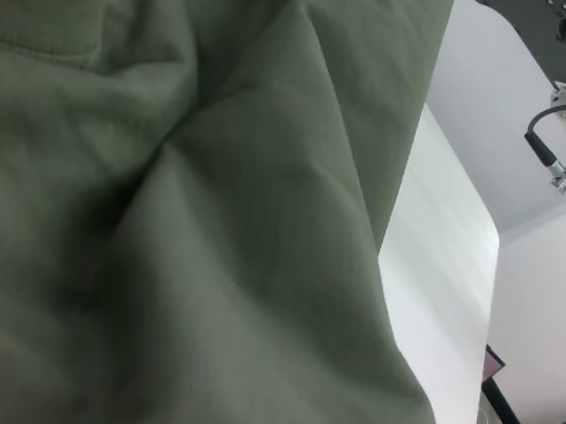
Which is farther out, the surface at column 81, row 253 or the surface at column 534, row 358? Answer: surface at column 534, row 358
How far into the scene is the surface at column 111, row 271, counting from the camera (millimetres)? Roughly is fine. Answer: 239
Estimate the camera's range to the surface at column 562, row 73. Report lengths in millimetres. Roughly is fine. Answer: 507
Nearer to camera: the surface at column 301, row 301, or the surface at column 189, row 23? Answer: surface at column 301, row 301
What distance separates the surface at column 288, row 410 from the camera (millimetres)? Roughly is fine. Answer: 220
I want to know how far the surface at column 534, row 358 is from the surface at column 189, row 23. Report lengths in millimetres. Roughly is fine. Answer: 2375
